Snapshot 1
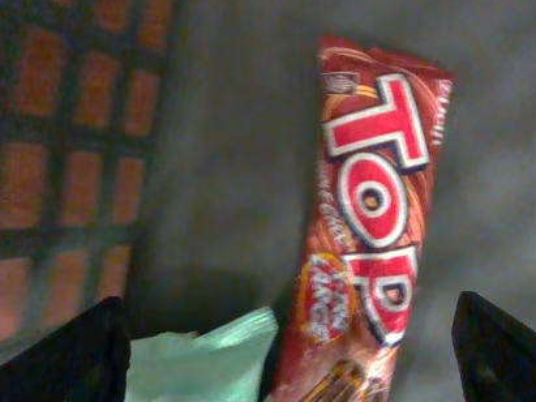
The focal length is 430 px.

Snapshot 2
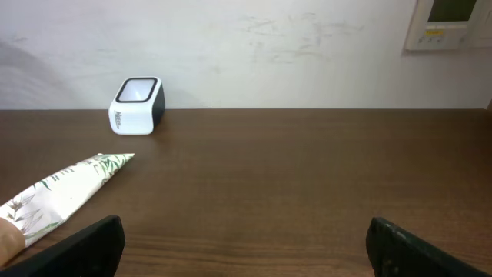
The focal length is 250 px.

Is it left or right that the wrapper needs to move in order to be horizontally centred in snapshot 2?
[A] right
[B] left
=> [A] right
